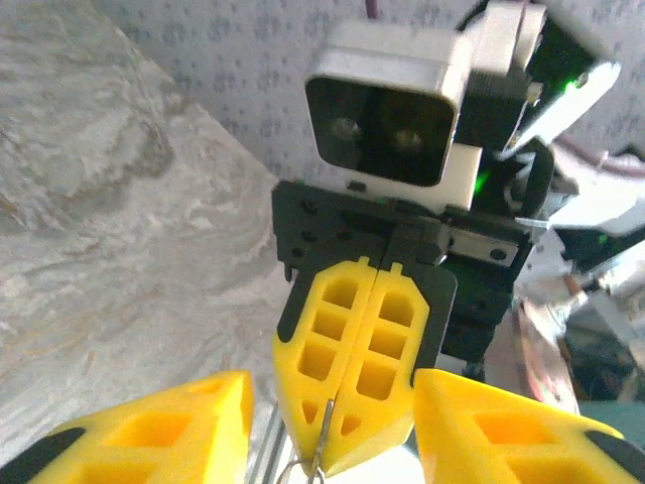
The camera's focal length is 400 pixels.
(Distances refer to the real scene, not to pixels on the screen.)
The spot at pixel x=269, y=177 and the spot at pixel x=25, y=425 are 20.1 inches apart.
The spot at pixel x=325, y=448 and the spot at pixel x=400, y=71 are 4.1 inches apart.
The spot at pixel x=94, y=18 and the spot at pixel x=178, y=98 are 6.6 inches apart.
Depth-wise, of the spot at pixel x=178, y=98 and the spot at pixel x=325, y=448, the nearer is the spot at pixel x=325, y=448.
